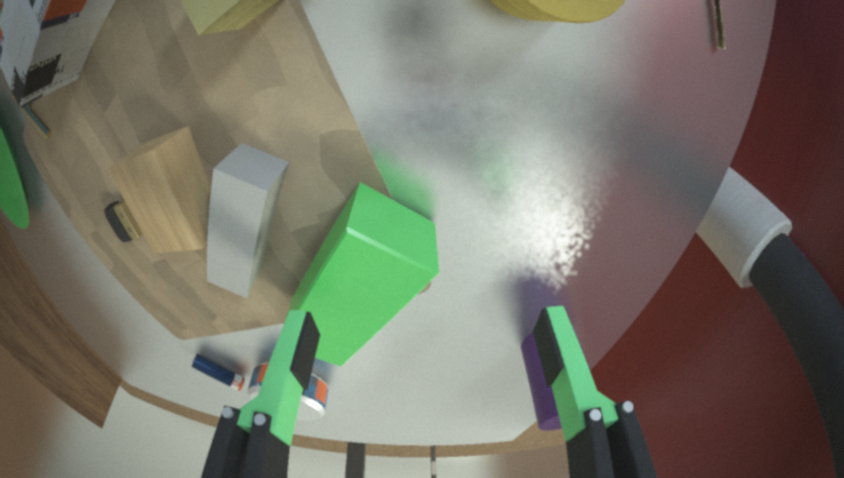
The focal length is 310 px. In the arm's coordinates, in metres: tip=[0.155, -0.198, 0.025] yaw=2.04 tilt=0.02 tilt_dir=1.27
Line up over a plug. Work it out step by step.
Plug: pixel (121, 221)
Spot straight below the gripper: (424, 248)
Gap right in the image ≈ -0.217 m
Gap up in the image ≈ 0.036 m
Image right, in the arm's axes = (cos(yaw), sin(yaw)) = (cos(2.04), sin(2.04)) = (-0.452, 0.892)
Image up, in the arm's axes = (-sin(yaw), cos(yaw)) = (-0.892, -0.452)
Move = gap right × image right + gap up × image up = -0.217 × (-0.452, 0.892) + 0.036 × (-0.892, -0.452) = (0.066, -0.210) m
Target = tip + move = (0.155, -0.198) + (0.066, -0.210) = (0.221, -0.408) m
Length of the move = √(0.066² + (-0.210)²) = 0.220 m
Already lined up (within 0.02 m)? 0.220 ≥ 0.02, so no
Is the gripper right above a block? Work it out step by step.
Block: pixel (365, 272)
Spot straight below the gripper: (424, 248)
Gap right in the image ≈ -0.026 m
Gap up in the image ≈ 0.022 m (measured in the arm's xy plane; from this camera angle, the point appears below the landing spot)
Image right, in the arm's axes = (cos(yaw), sin(yaw)) = (cos(2.04), sin(2.04)) = (-0.452, 0.892)
Image up, in the arm's axes = (-sin(yaw), cos(yaw)) = (-0.892, -0.452)
Move = gap right × image right + gap up × image up = -0.026 × (-0.452, 0.892) + 0.022 × (-0.892, -0.452) = (-0.008, -0.033) m
Target = tip + move = (0.155, -0.198) + (-0.008, -0.033) = (0.147, -0.231) m
Length of the move = √((-0.008)² + (-0.033)²) = 0.034 m
Lined up (within 0.02 m)? 0.034 ≥ 0.02, so no
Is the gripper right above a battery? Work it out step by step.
Battery: pixel (218, 372)
Spot straight below the gripper: (424, 248)
Gap right in the image ≈ -0.232 m
Gap up in the image ≈ -0.170 m
Image right, in the arm's axes = (cos(yaw), sin(yaw)) = (cos(2.04), sin(2.04)) = (-0.452, 0.892)
Image up, in the arm's axes = (-sin(yaw), cos(yaw)) = (-0.892, -0.452)
Move = gap right × image right + gap up × image up = -0.232 × (-0.452, 0.892) + (-0.170) × (-0.892, -0.452) = (0.257, -0.130) m
Target = tip + move = (0.155, -0.198) + (0.257, -0.130) = (0.412, -0.328) m
Length of the move = √(0.257² + (-0.130)²) = 0.288 m
Lined up (within 0.02 m)? 0.288 ≥ 0.02, so no
